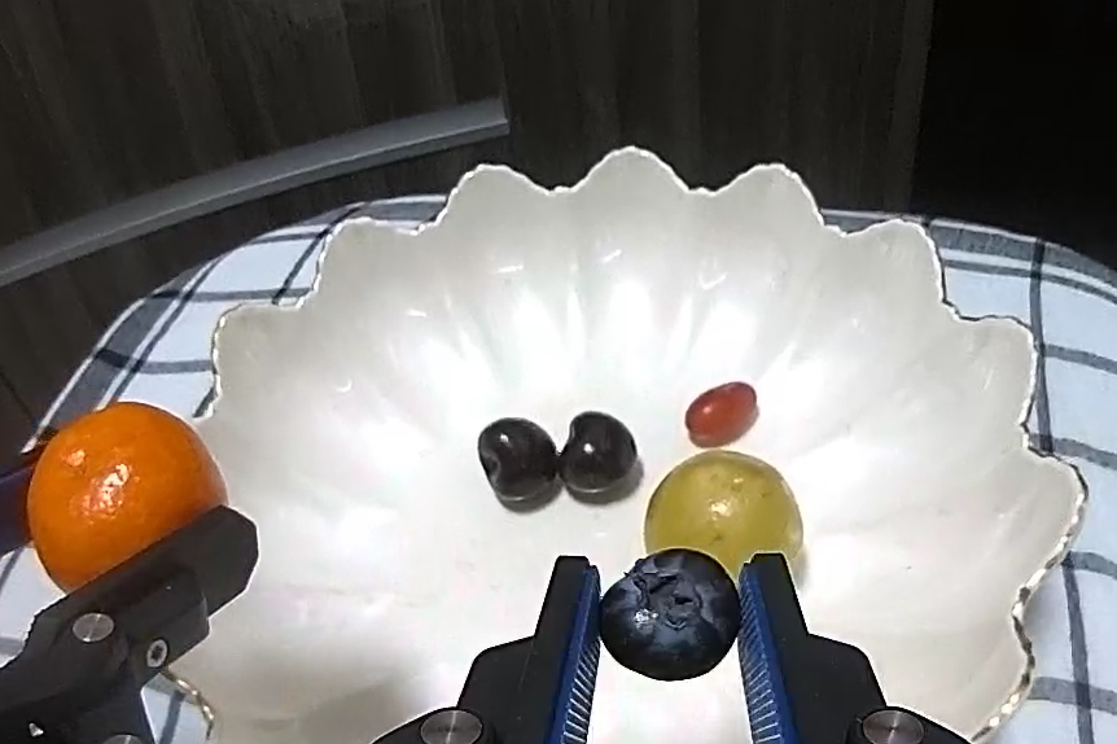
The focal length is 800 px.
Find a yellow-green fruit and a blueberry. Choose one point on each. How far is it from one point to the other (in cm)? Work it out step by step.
Yellow-green fruit: at (723, 502), depth ≈ 22.4 cm
Blueberry: at (673, 613), depth ≈ 11.1 cm
Difference across the image ≈ 1.5 cm
Depth difference = 22.4 - 11.1 = 11.3 cm
Distance = √(difference across the image² + depth difference²) = √(1.5² + 11.3²) = 11.4 cm
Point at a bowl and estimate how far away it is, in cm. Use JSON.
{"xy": [623, 292], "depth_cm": 33.1}
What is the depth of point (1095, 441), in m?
0.288
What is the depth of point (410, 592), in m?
0.253
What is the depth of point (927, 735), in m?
0.072
